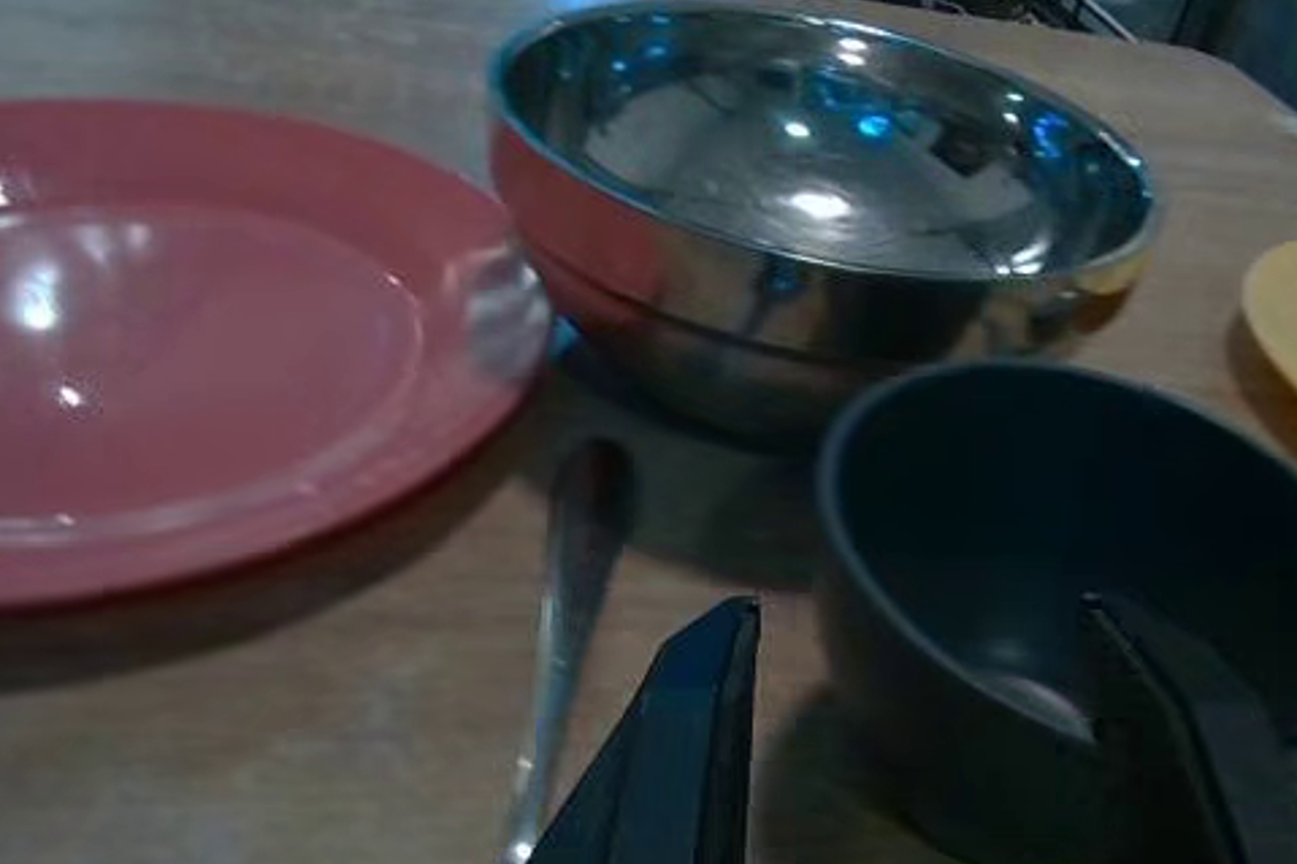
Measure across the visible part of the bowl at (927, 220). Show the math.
Real span: about 15.6 cm
Edges: (518, 220), (1152, 220)
Apparent span = 1152 - 518 = 634 px
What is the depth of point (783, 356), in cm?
24.4
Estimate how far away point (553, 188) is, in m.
0.24
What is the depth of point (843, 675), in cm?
17.4
